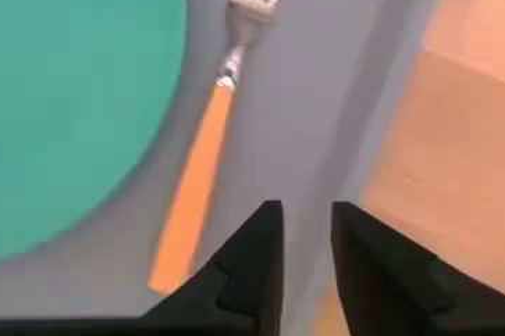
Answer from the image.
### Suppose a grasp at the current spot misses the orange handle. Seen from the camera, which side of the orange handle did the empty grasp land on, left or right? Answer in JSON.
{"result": "right"}

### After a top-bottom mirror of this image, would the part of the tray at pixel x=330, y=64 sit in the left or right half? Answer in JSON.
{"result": "right"}

